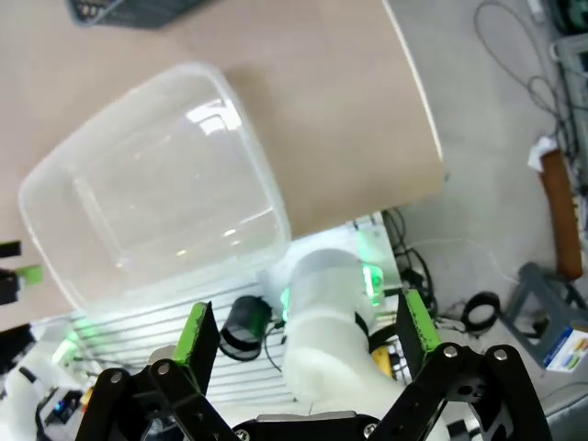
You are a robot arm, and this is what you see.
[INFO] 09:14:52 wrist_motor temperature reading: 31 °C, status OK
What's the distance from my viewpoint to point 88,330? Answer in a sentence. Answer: Its depth is about 73.6cm.
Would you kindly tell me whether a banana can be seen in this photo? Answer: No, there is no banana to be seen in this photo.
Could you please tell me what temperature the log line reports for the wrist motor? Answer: The log line reports a wrist motor temperature of 31 °C.
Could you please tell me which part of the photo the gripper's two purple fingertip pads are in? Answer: The gripper's fingertip pads are actually green, and they are near the bottom of the photo.
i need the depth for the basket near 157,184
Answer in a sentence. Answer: Its depth is about 40.8cm.
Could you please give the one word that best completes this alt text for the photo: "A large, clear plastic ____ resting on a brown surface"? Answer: Container
